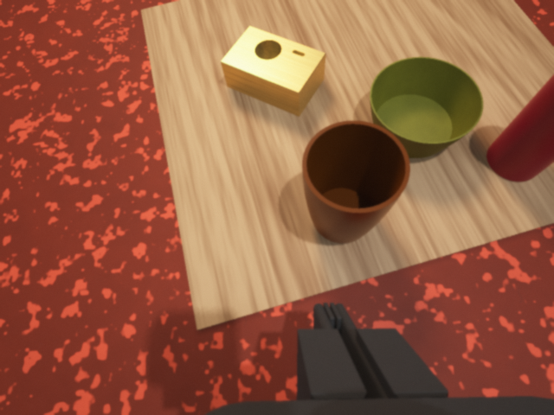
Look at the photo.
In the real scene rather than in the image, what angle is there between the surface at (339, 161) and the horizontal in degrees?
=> 84
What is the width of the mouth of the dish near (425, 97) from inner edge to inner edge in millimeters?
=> 75
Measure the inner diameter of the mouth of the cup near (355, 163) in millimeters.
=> 52
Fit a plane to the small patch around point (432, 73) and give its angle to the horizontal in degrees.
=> 76
